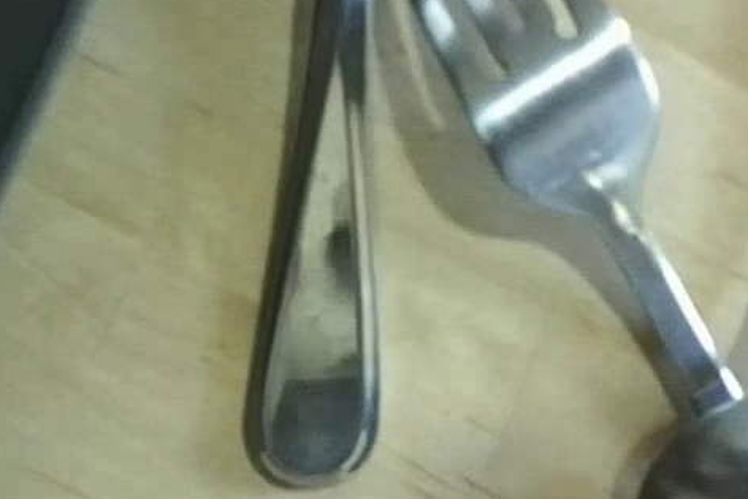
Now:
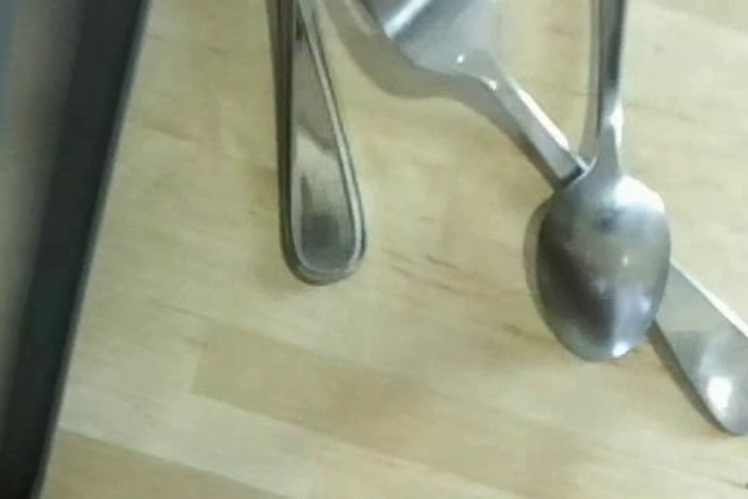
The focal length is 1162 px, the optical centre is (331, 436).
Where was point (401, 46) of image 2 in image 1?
[496, 151]
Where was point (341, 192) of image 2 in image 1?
[351, 356]
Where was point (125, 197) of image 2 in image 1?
[16, 301]
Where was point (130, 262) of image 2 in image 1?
[4, 401]
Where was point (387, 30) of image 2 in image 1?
[478, 124]
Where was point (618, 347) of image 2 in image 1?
out of view
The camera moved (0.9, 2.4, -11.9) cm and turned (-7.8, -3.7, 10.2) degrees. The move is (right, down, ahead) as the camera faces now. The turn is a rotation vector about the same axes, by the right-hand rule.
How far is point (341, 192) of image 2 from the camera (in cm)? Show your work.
Match in image 1: (351, 356)
Lens distortion: small
With the camera's turn undone = (351, 356) rotated by (7.8, 3.7, -10.2) degrees = (398, 186)
Disparity in x = 398 - 341 = 57 px
Pixels from centre = 398 - 331 = 67 px
Depth = (focal length * move right - pixels from centre * move ahead) / disparity = (1162 * 0.9 - 67 * (-11.9)) / 57 = (1045.8 - (-797.3)) / 57 = 1843.1 / 57 = 32.3 cm
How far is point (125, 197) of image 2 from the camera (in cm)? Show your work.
Match in image 1: (16, 301)
Lens distortion: small
With the camera's turn undone = (16, 301) rotated by (7.8, 3.7, -10.2) degrees = (56, 194)
Disparity in x = 56 - 125 = -69 px
Pixels from centre = 56 - 331 = -275 px
Depth = (focal length * move right - pixels from centre * move ahead) / disparity = (1162 * 0.9 - (-275) * (-11.9)) / (-69) = (1045.8 - 3272.5) / (-69) = -2226.7 / (-69) = 32.3 cm
